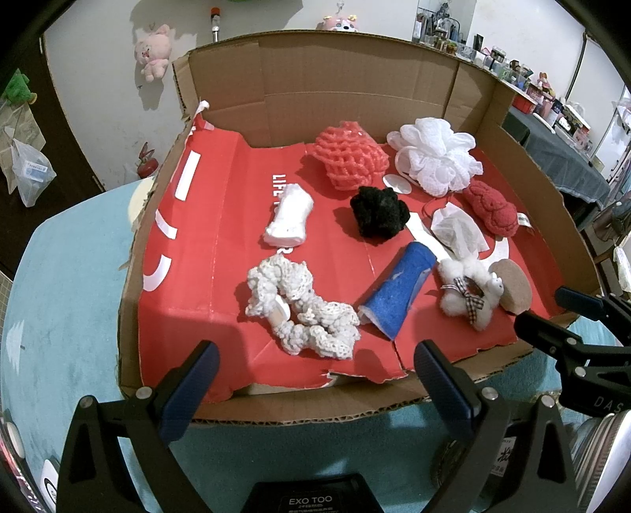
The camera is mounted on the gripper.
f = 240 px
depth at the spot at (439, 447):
11.4 centimeters.
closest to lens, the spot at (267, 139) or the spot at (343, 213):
The spot at (343, 213).
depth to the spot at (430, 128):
17.8 centimeters.
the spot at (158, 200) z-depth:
12.5 centimeters.
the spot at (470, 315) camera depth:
14.6 centimeters.
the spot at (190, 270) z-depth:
14.1 centimeters.
